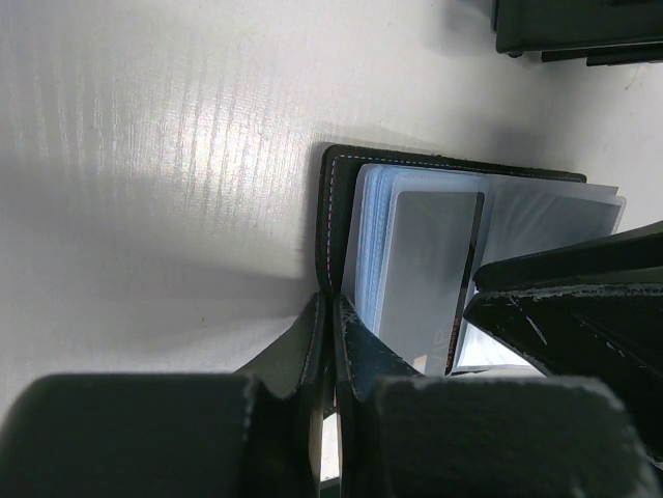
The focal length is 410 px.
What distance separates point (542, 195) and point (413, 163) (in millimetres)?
67

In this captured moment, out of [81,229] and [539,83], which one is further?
[539,83]

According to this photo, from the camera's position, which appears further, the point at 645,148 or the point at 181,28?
the point at 645,148

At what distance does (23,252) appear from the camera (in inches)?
4.13

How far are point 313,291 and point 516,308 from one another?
0.074 metres

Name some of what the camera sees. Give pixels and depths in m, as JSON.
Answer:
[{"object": "black stitched cover", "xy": [329, 223], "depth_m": 0.141}]

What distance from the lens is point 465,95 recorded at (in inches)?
6.36

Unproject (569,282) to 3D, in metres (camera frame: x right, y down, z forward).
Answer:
(0.091, 0.011, 0.148)

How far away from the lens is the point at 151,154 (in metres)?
0.113

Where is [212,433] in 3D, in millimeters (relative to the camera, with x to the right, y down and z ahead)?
(-9, 13, 30)

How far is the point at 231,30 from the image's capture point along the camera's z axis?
0.113m

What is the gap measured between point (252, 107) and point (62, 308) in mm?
79

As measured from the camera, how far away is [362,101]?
0.458 ft

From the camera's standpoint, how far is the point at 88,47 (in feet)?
0.325

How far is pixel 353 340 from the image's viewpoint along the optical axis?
0.317 feet

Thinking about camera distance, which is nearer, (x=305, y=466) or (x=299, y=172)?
(x=305, y=466)

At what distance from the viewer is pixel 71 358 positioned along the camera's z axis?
0.387 feet

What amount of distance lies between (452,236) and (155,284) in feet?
0.359
